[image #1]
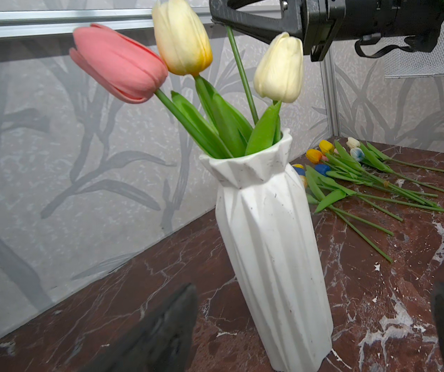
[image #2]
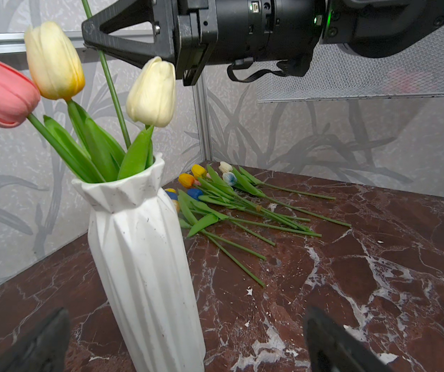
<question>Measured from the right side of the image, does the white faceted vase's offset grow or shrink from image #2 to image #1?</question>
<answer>shrink</answer>
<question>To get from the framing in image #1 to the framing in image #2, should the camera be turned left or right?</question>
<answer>right</answer>
